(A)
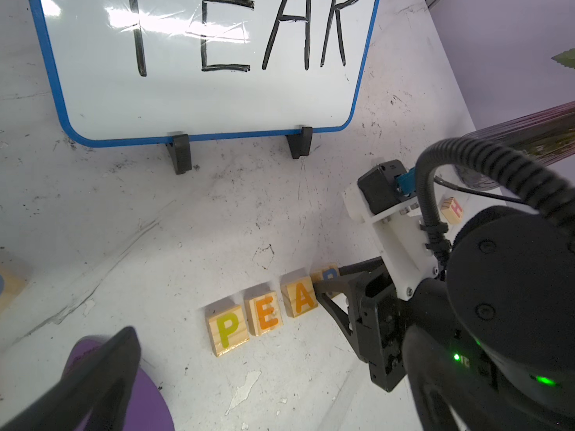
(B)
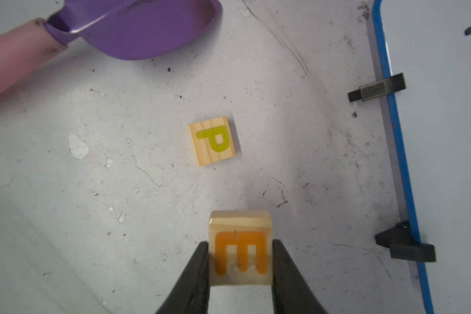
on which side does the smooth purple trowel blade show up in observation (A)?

left

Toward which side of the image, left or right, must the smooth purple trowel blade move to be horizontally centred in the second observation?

right

